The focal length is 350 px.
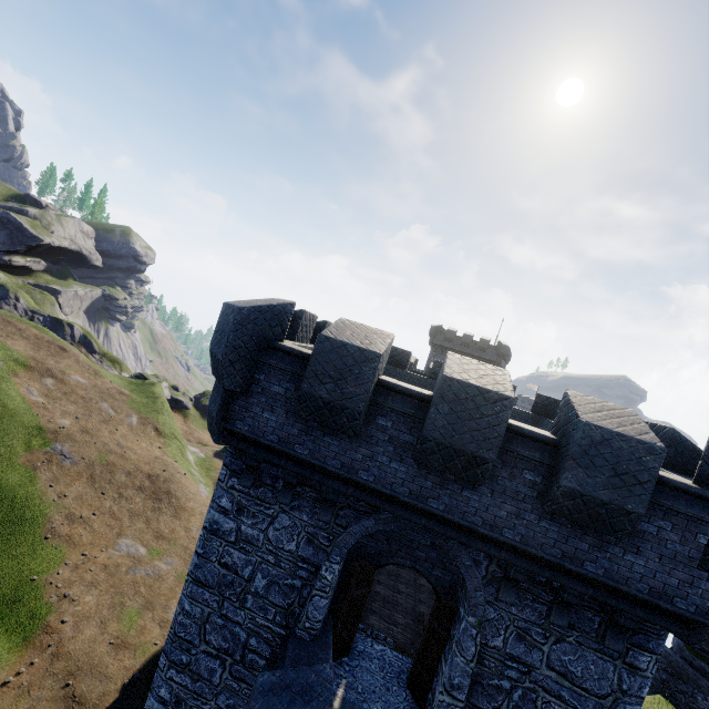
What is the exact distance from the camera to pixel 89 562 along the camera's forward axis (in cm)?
2084

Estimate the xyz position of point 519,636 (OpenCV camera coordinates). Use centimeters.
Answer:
(332, 569, 716)

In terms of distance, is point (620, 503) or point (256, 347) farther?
point (256, 347)

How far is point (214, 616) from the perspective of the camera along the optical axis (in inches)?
333

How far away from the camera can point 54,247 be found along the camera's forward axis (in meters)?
65.2

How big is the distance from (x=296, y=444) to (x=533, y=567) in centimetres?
522

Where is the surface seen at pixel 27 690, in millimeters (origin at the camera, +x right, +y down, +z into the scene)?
(-13166, 13523, 14258)

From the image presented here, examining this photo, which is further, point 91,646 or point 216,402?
point 91,646

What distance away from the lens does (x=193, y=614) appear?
8562 mm

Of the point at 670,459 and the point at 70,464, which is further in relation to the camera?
the point at 70,464

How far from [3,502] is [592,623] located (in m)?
30.2

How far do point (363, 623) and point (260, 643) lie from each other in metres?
3.29

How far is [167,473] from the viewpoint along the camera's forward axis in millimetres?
29875

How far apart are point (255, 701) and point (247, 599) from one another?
2701 mm

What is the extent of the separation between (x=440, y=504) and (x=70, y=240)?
86.9 meters

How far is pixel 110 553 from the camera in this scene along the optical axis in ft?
72.1

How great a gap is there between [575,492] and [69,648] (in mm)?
22279

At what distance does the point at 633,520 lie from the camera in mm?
6047

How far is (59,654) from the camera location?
619 inches

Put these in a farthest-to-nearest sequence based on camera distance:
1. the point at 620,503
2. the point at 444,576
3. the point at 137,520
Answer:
the point at 137,520
the point at 444,576
the point at 620,503

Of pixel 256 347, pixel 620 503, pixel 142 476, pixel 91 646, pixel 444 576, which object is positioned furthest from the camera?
pixel 142 476

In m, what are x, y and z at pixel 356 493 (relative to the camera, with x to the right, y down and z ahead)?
(0.04, 2.94, 7.49)

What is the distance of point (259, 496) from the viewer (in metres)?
8.33
